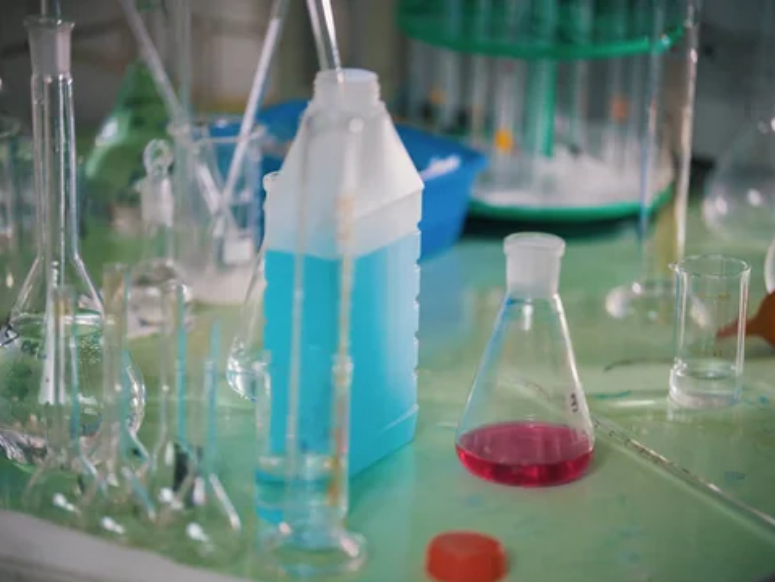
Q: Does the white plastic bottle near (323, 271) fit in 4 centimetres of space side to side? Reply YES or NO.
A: NO.
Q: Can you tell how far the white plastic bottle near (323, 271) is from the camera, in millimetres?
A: Depth: 1210 millimetres.
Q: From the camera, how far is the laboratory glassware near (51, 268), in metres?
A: I'd estimate 1.292 metres.
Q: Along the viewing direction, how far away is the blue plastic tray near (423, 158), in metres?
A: 1.722 metres, roughly.
